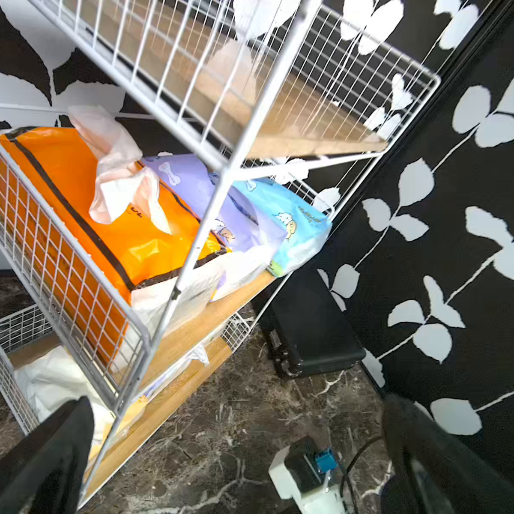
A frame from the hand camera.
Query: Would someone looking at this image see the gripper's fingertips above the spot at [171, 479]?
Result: Yes.
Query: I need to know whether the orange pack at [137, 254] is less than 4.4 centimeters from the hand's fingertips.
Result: No.
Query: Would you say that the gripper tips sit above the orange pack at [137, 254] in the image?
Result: No.
